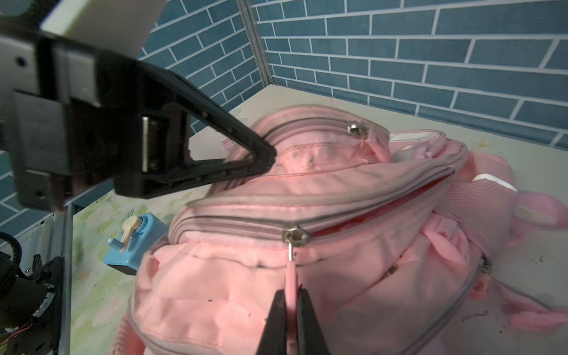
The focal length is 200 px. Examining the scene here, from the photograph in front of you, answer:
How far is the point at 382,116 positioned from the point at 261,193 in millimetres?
454

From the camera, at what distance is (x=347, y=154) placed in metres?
0.131

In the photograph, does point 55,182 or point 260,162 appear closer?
point 55,182

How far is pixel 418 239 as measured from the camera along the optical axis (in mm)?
128

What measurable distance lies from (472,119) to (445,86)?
0.083m

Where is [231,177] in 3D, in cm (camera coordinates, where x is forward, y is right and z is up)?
(13.0, -3.7, 0.5)

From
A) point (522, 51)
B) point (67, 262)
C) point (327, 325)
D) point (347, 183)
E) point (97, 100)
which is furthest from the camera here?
point (67, 262)

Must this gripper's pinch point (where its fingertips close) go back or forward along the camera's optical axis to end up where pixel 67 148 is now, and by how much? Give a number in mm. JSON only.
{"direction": "back", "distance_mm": 30}

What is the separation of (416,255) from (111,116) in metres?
0.167

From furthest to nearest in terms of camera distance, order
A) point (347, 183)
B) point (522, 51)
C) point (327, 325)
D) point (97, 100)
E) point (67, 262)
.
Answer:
point (67, 262), point (522, 51), point (347, 183), point (327, 325), point (97, 100)

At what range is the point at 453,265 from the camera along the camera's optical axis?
127 mm

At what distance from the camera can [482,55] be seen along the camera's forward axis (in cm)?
33.4

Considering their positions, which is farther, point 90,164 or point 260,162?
point 260,162

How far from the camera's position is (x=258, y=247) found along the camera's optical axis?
0.364 ft

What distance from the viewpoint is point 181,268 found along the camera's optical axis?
124mm

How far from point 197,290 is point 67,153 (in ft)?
0.289

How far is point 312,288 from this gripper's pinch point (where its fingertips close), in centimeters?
1.3

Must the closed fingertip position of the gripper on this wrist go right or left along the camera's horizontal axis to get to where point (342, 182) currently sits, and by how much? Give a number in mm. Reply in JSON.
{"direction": "right", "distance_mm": 32}

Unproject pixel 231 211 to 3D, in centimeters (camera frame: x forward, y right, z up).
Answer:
(11.4, -3.3, -1.4)

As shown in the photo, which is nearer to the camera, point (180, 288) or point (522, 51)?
point (180, 288)

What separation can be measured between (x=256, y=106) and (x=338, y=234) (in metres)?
0.644

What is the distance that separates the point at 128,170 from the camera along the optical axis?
91mm

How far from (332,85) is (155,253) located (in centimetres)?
61.1

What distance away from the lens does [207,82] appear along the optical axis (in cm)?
67.9

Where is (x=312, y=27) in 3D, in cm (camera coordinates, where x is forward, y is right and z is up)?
(53.6, 6.3, 39.8)

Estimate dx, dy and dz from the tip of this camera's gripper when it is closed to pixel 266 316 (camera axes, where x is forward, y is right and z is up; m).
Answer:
(-0.001, -0.009, -0.007)

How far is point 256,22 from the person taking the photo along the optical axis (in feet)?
2.218
